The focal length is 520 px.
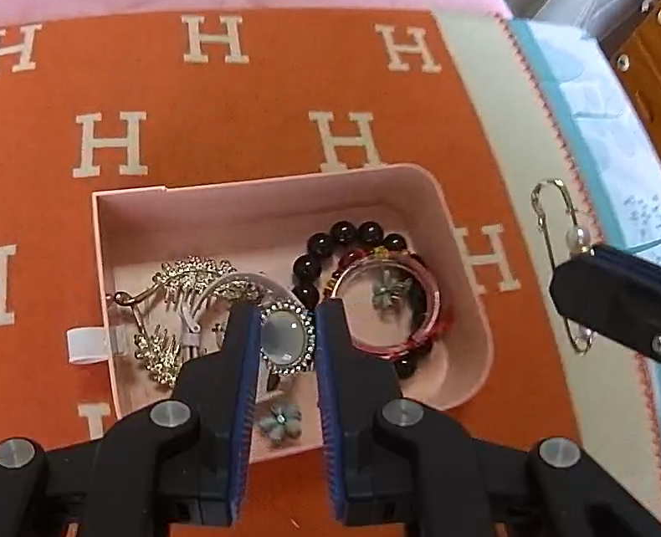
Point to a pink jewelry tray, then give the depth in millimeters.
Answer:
(431, 231), 282 millimeters

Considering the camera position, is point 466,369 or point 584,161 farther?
point 584,161

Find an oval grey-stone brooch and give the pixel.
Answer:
(288, 346)

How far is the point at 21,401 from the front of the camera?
221mm

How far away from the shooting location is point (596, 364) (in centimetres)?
31.6

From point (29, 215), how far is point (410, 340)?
220mm

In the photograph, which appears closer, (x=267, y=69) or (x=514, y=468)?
(x=514, y=468)

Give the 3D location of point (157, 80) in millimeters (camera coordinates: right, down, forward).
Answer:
(-112, -120, 306)

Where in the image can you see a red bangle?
[432, 317]

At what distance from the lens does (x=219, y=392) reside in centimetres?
9.0

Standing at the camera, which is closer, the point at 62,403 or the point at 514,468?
the point at 514,468

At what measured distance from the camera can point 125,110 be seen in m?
0.292

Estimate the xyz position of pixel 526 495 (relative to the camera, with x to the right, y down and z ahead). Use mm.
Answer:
(31, 37, 72)

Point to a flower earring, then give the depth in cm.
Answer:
(282,421), 24.8 cm

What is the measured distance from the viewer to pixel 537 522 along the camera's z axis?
0.069 meters

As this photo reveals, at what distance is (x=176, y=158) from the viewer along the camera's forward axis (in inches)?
11.42

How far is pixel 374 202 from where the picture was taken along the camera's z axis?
0.956 ft

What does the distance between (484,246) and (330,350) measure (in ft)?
0.798

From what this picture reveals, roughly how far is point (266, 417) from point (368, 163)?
0.555 feet

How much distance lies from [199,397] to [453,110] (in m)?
0.324

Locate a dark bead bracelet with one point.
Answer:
(345,237)

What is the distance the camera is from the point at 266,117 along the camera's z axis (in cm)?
31.6
